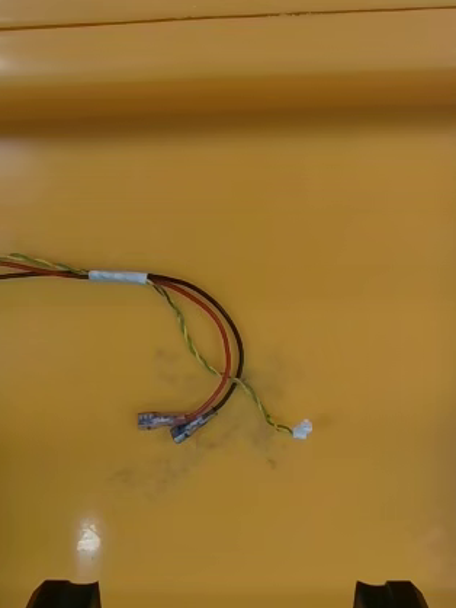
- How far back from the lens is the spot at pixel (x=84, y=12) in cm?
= 15.6
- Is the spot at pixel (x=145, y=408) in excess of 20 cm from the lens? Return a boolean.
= True
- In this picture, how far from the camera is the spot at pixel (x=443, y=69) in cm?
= 15.7
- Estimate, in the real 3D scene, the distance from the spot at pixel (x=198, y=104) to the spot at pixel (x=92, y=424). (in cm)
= 14.6
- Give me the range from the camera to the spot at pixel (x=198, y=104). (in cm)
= 19.8
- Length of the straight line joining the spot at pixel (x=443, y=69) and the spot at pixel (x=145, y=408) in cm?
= 17.6
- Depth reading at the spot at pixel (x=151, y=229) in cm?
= 23.5
